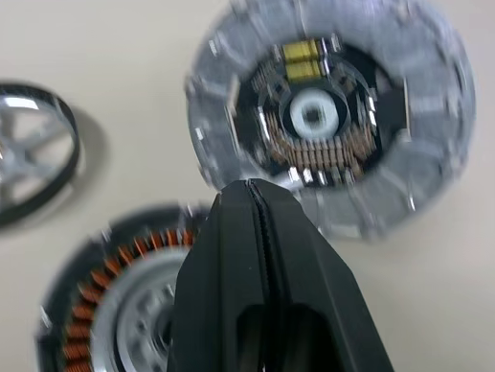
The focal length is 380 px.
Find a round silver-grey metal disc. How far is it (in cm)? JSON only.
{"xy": [352, 3], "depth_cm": 11.2}
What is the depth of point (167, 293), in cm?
13.2
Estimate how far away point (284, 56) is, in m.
0.126
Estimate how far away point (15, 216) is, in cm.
15.5
